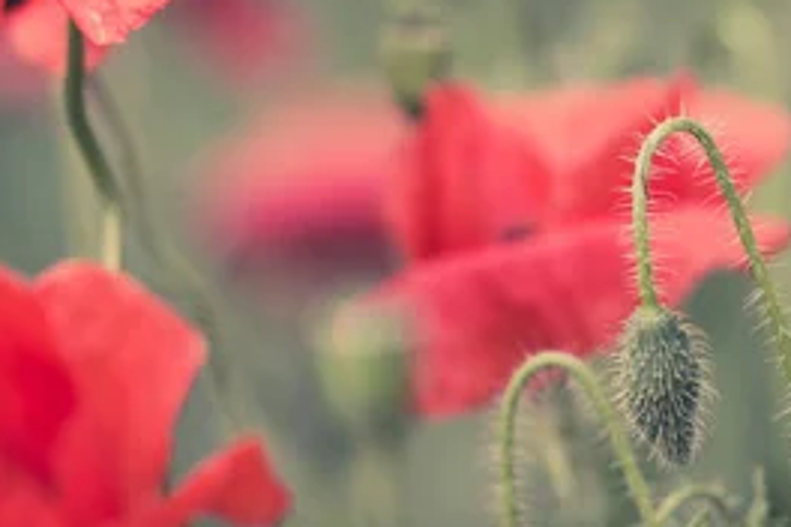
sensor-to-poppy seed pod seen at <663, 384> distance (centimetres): 48
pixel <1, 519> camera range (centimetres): 50
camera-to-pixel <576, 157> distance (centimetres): 58
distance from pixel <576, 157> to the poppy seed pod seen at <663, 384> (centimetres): 10
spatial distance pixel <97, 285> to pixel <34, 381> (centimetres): 2
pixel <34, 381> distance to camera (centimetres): 52
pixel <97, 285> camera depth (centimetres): 51
